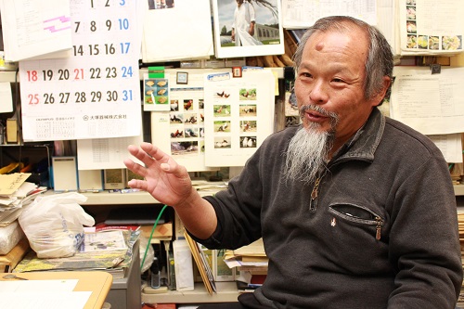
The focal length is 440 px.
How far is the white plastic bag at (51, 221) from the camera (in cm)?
150.9
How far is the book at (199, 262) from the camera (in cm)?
192.6
